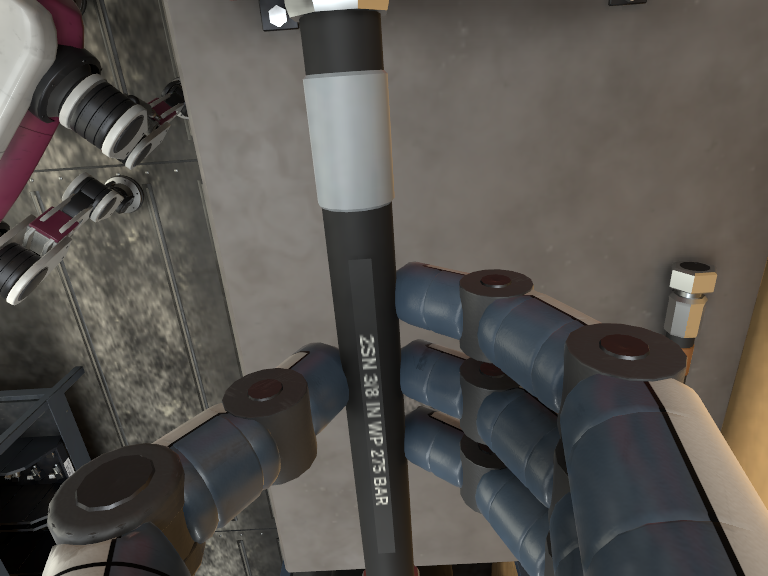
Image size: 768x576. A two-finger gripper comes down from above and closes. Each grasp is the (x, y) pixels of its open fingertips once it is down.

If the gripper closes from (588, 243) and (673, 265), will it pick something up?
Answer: No

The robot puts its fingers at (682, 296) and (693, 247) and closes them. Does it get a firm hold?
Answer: Yes

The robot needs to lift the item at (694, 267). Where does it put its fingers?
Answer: [[680, 295], [689, 248]]

